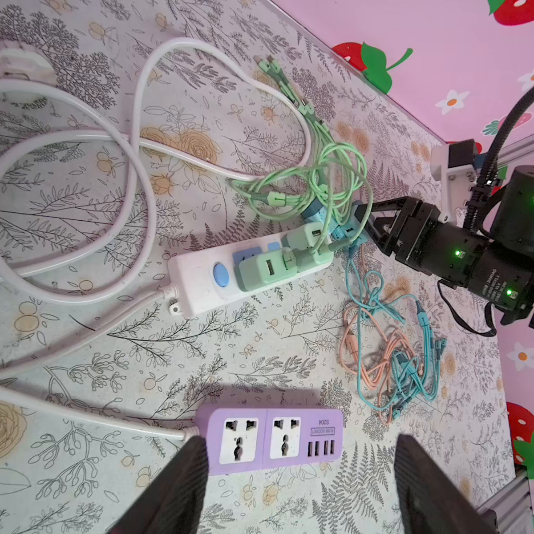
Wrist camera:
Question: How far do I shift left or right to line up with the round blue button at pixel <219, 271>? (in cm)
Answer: 7.7cm to the left

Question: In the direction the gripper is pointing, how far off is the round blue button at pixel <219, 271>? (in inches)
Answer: 7.0in

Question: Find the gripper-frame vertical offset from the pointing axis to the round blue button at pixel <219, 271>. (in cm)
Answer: 2.9cm down

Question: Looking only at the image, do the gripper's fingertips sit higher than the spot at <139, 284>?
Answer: no

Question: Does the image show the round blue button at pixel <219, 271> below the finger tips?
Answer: no

